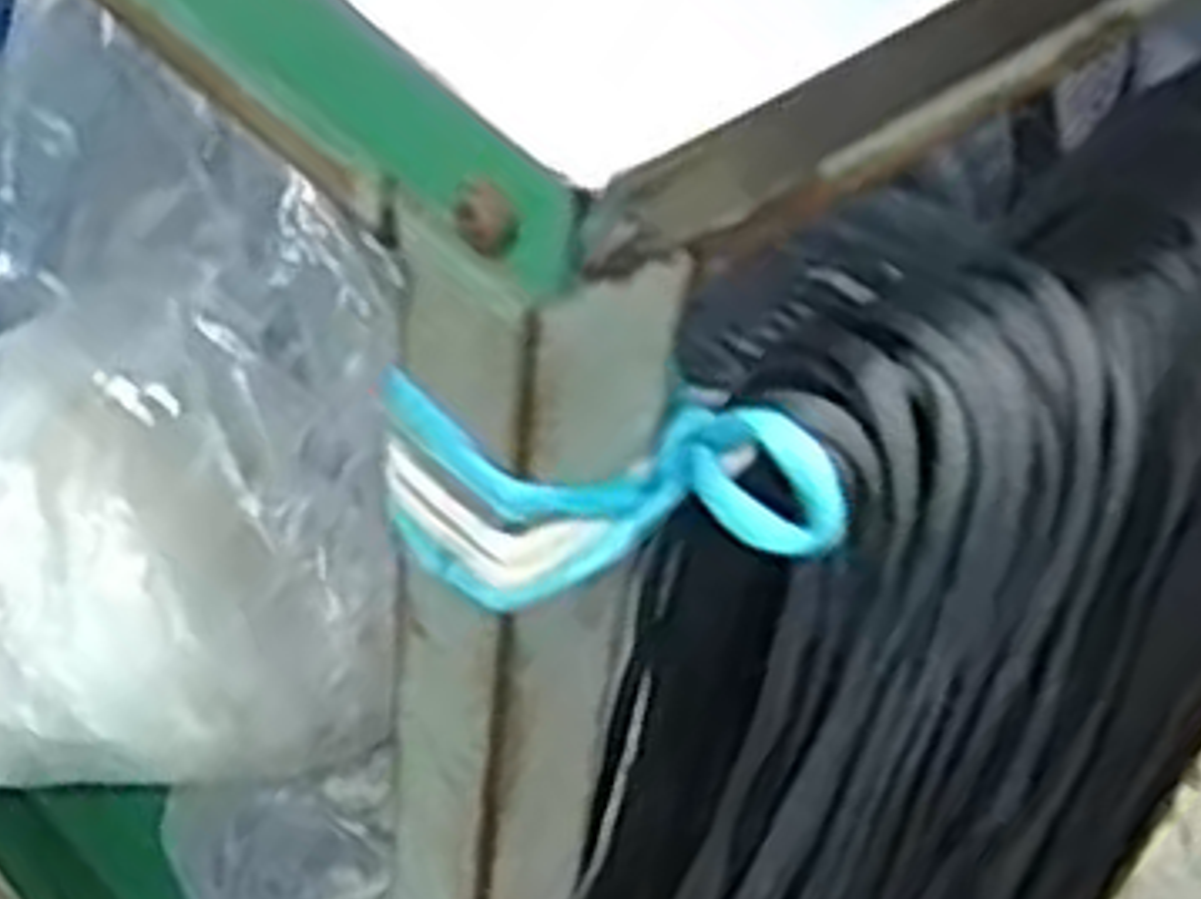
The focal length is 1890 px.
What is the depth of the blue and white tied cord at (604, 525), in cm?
28.8
